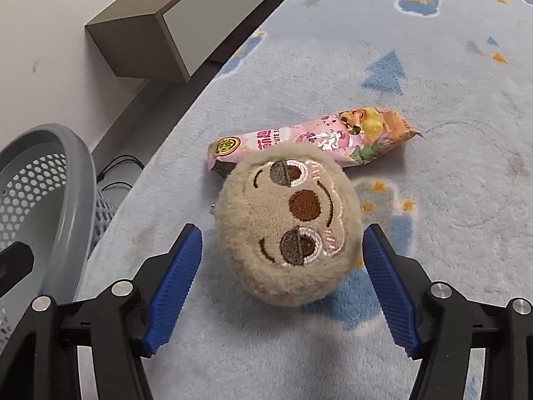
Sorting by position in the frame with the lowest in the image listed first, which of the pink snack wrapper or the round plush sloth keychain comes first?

the round plush sloth keychain

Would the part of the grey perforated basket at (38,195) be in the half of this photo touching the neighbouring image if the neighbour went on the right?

no

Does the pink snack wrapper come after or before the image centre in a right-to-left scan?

before

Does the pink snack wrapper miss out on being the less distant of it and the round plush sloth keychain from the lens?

yes

